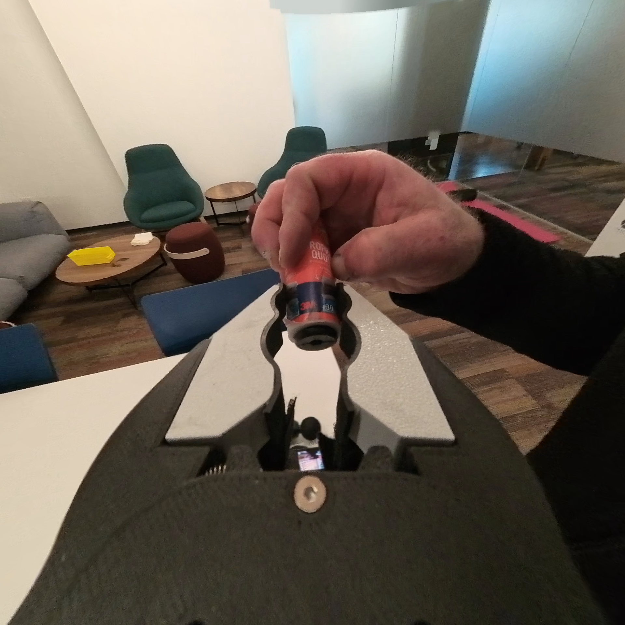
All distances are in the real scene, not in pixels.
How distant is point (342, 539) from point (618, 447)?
0.774ft

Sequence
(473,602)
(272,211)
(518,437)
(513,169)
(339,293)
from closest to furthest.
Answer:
1. (473,602)
2. (339,293)
3. (272,211)
4. (518,437)
5. (513,169)

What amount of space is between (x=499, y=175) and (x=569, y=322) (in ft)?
16.714

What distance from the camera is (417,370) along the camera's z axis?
0.264ft

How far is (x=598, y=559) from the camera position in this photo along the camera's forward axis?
171mm

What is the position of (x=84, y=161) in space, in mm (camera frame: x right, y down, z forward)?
(-2671, -1767, 3072)

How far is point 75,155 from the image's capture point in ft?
9.920

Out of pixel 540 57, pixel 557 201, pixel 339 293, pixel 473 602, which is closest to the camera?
pixel 473 602

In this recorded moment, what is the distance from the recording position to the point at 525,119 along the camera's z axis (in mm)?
2820

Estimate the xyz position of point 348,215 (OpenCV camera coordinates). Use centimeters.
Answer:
(2.3, -6.1, 16.5)

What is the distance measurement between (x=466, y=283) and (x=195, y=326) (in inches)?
36.11

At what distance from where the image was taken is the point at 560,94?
246.1 centimetres

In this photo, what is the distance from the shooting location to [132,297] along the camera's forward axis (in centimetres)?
234.7

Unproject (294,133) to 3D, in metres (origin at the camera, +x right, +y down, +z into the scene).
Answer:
(-0.211, -2.092, 3.067)

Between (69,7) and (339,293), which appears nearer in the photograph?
(339,293)

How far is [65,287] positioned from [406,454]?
3.524 meters

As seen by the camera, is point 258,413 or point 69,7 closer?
point 258,413

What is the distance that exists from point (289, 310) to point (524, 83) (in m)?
4.194

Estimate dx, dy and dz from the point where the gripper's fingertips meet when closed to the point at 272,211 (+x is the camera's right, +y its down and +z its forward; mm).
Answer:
(-23, -43, 0)

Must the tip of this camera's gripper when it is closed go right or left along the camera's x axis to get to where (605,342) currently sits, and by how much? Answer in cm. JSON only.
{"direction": "right", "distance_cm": 25.1}

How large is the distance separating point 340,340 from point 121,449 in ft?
0.251

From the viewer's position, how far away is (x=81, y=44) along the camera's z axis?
2.366 meters

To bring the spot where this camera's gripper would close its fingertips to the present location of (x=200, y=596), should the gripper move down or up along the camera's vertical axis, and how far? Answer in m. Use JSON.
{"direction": "down", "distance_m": 0.057}

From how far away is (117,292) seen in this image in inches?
96.67

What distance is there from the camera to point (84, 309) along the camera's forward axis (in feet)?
7.546

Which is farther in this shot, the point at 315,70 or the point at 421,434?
the point at 315,70

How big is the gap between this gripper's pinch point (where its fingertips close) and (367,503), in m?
0.116
